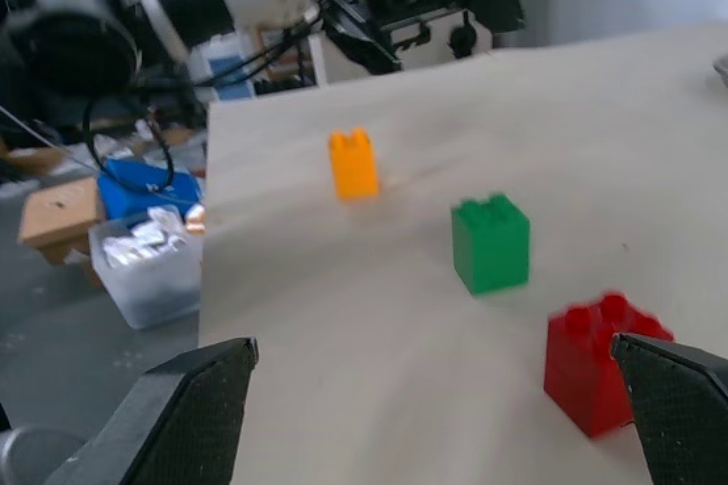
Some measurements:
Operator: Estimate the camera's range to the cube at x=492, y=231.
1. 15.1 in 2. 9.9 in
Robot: 2.
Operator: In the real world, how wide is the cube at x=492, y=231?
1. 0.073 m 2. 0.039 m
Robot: 2.
